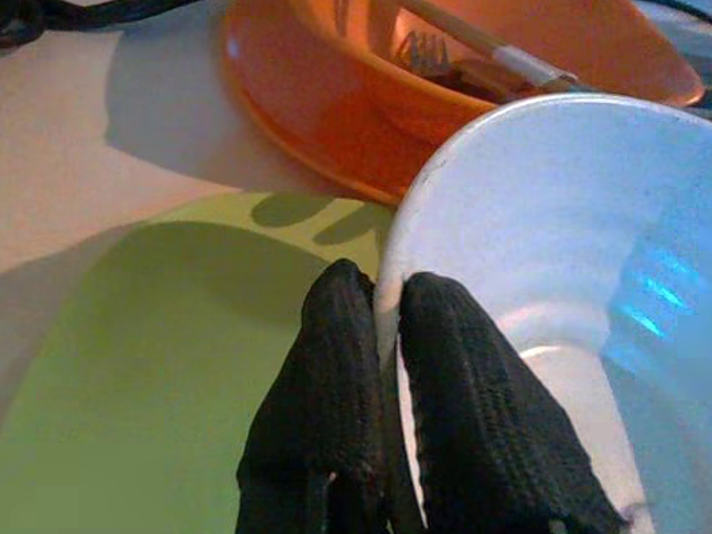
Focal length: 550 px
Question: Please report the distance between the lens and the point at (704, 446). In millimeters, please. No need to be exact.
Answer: About 154 millimetres from the camera.

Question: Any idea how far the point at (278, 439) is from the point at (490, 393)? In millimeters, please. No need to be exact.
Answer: roughly 26 millimetres

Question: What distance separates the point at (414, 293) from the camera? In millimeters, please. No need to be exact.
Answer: That's 85 millimetres.

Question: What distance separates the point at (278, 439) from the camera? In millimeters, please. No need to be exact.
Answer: Its depth is about 65 millimetres.

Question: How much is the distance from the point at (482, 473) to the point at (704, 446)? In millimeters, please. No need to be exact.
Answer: Roughly 129 millimetres in a straight line.

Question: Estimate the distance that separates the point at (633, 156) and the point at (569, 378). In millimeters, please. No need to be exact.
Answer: I'd say 65 millimetres.

